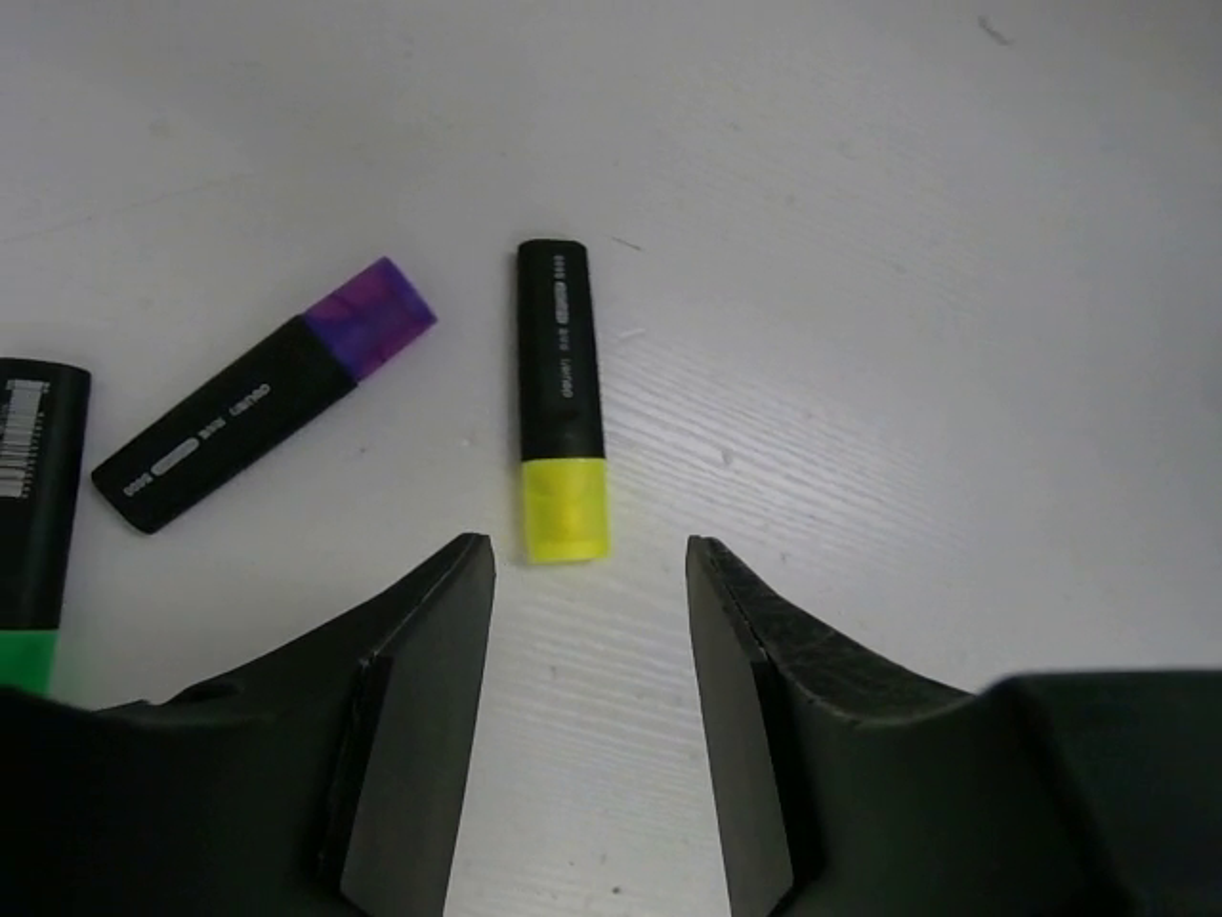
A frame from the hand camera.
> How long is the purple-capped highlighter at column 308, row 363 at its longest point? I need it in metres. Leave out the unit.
0.104
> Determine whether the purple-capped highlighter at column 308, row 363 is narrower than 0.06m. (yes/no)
yes
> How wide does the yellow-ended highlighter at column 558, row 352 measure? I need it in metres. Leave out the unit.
0.026
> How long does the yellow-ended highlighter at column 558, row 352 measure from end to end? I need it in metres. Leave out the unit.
0.103
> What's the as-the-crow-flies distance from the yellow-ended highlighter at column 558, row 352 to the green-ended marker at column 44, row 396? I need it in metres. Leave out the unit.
0.144
